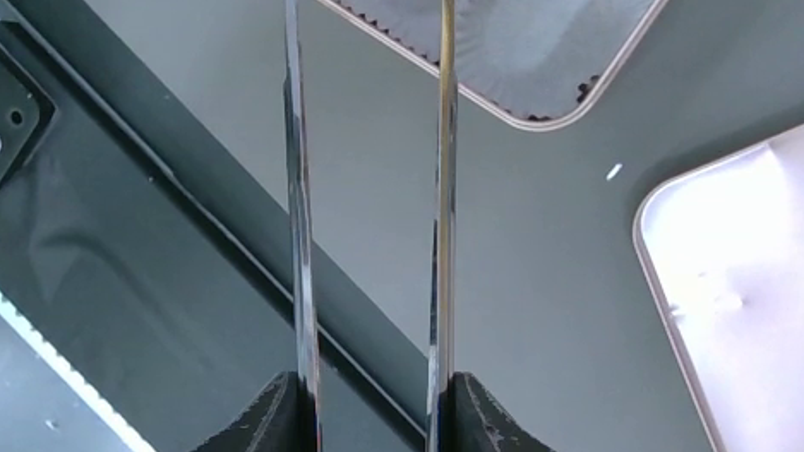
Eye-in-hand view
Counting pixel columns from the left edge, does the tray seen at (592, 91) come before the middle column? no
To drop the tray seen at (592, 91) out of the shot soonest, which way should the camera pan, left or right? left
